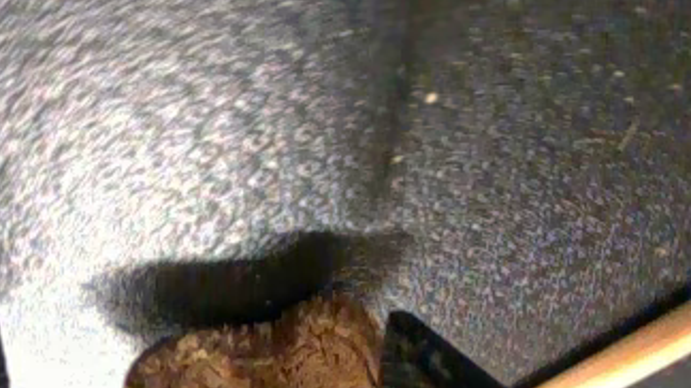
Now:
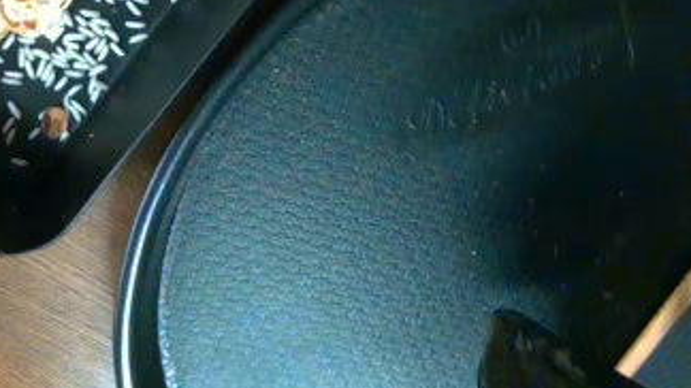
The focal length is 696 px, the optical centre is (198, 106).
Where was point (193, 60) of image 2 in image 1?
out of view
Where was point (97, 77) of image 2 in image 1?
out of view
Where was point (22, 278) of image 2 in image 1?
out of view
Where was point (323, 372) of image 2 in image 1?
out of view
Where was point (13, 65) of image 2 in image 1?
out of view
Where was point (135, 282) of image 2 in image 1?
out of view
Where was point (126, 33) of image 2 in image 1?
out of view
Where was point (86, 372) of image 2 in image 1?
out of view
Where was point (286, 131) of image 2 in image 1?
out of view
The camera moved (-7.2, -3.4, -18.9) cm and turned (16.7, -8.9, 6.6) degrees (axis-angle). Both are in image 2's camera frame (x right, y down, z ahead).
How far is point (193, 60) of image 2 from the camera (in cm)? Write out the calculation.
In image 1: out of view, so can't triangulate
Depth ≈ 21.7 cm
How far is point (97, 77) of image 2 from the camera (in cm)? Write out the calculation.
In image 1: out of view, so can't triangulate
Depth ≈ 23.3 cm
